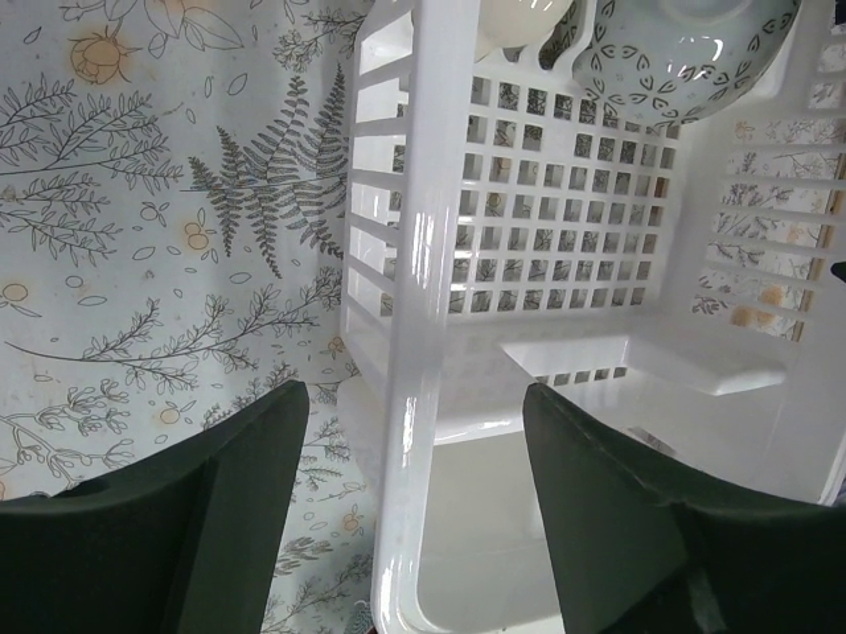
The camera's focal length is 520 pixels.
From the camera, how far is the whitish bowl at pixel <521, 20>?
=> around 20.7 cm
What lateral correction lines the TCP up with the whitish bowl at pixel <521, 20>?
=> 4.3 cm right
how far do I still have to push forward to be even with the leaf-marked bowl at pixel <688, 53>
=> around 17.4 cm
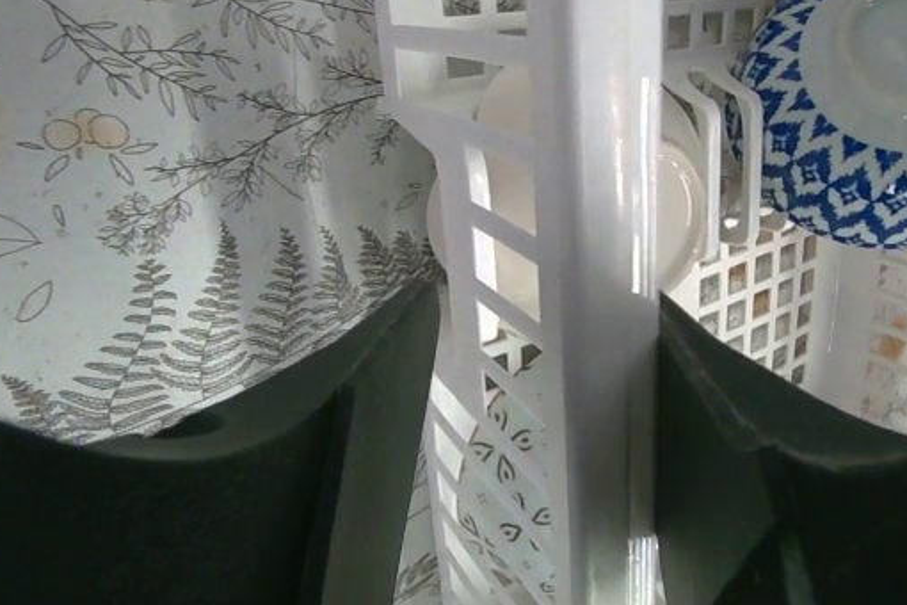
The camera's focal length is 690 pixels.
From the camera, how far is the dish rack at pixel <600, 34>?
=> around 9.8 cm
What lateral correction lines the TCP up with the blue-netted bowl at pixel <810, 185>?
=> 9.7 cm right
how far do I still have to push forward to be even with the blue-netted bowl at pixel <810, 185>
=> around 7.9 cm
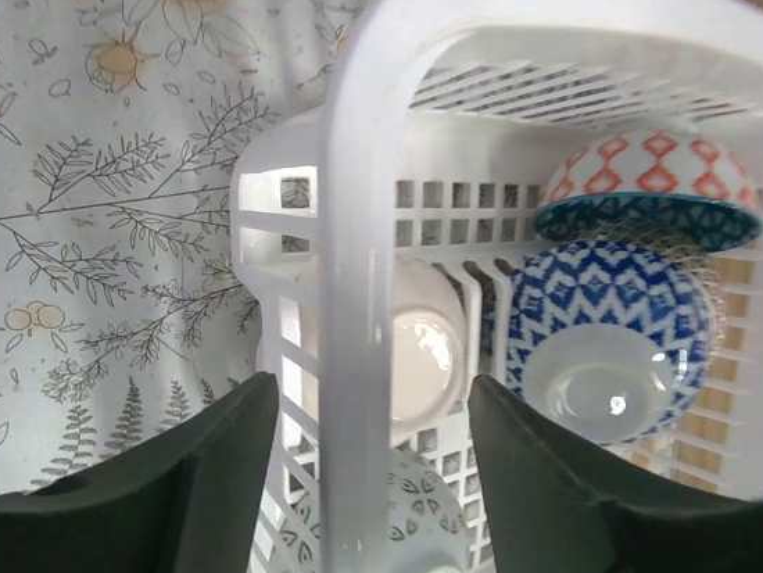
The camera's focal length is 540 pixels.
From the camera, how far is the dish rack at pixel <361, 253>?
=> around 10.8 cm
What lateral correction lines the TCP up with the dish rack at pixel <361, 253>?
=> 0.1 cm left
